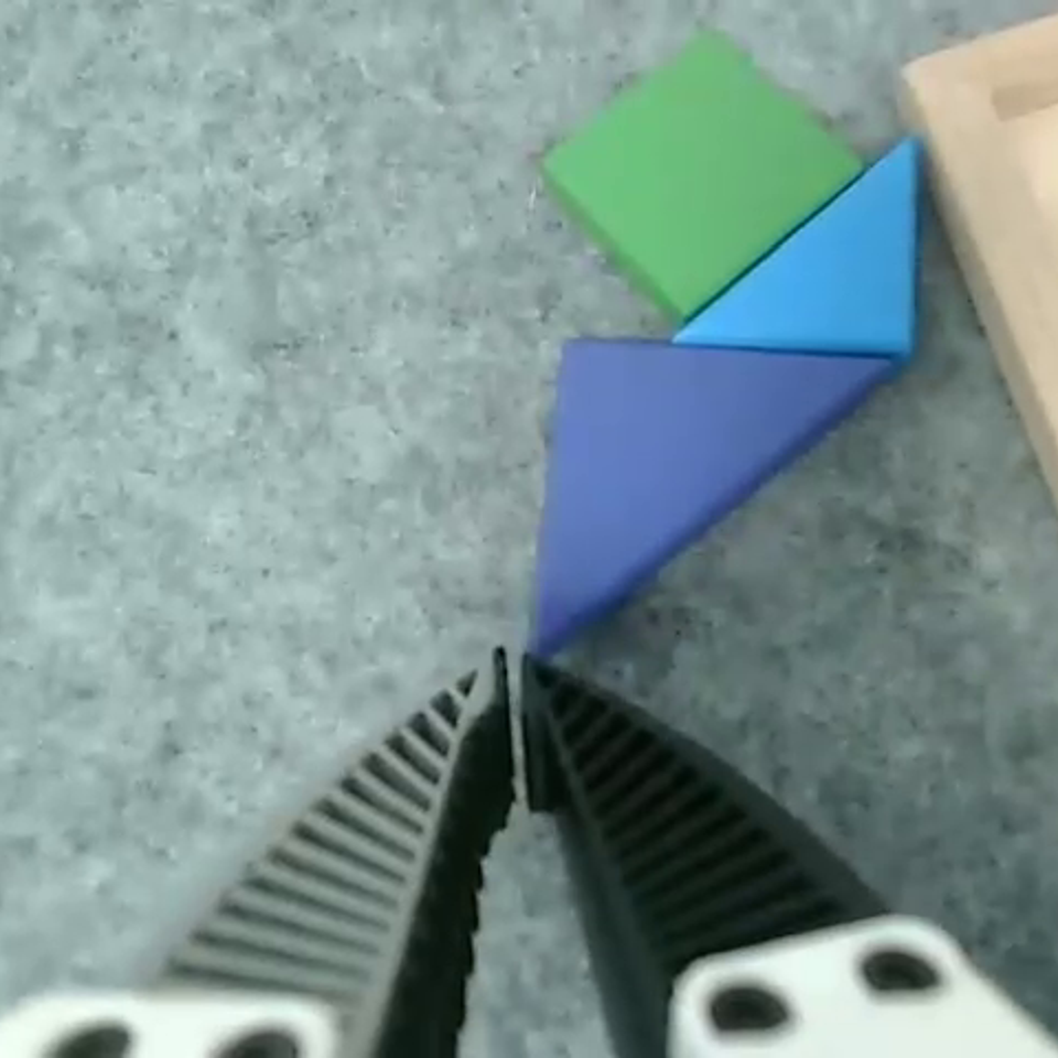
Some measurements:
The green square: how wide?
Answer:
About 0.036 metres across.
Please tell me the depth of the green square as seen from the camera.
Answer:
Close to 0.149 metres.
